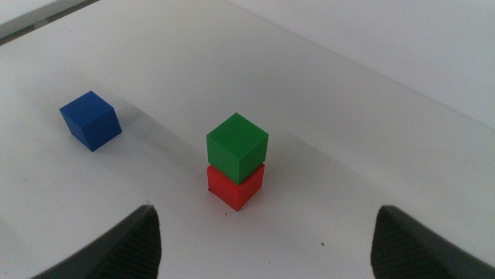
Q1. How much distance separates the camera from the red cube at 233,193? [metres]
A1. approximately 0.410m

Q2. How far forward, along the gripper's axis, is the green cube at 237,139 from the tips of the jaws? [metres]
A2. approximately 0.247m

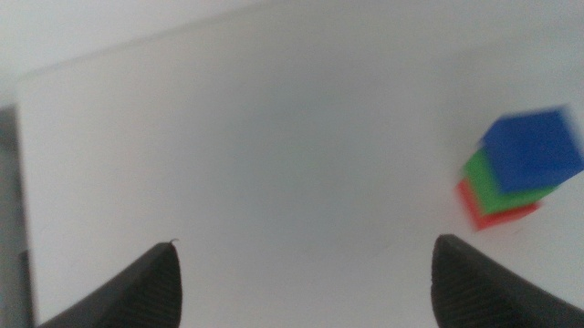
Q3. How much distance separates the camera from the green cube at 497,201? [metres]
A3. approximately 0.347m

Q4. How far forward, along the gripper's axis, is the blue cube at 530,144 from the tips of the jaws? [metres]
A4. approximately 0.189m

